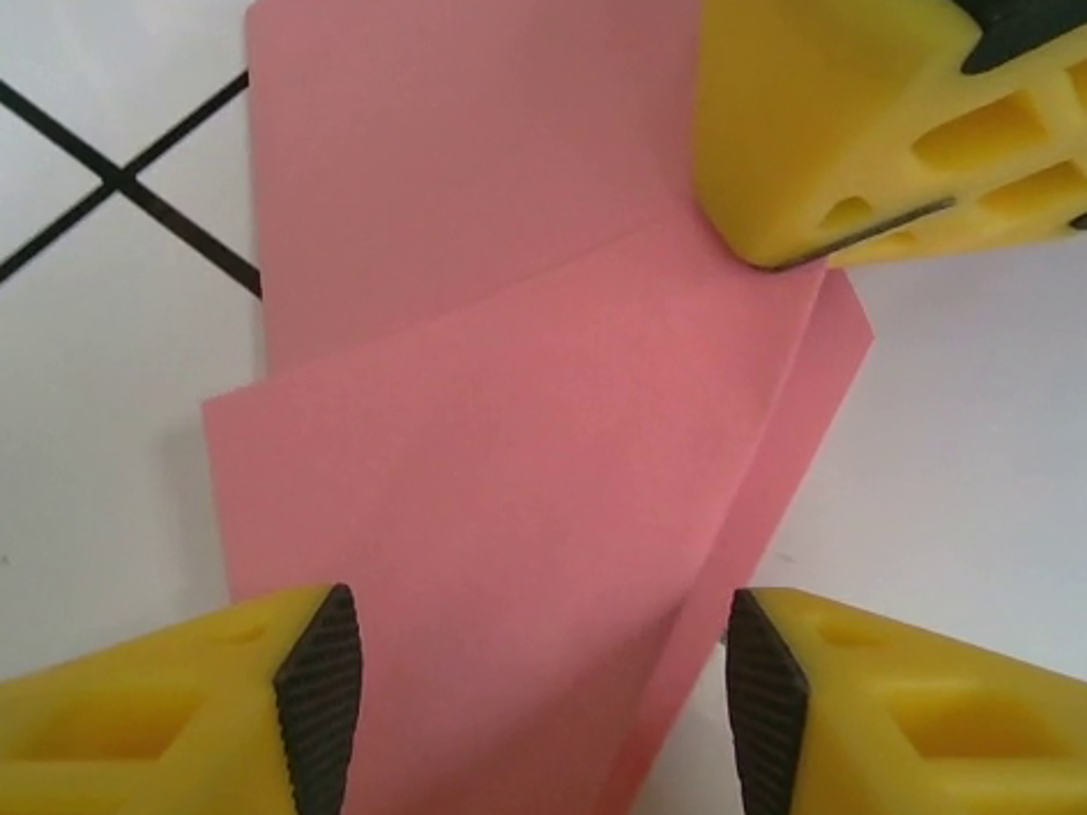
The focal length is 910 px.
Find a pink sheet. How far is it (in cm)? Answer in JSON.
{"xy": [537, 420], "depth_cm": 12.9}
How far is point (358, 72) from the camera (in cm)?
17.7
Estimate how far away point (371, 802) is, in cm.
10.8
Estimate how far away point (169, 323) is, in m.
0.149
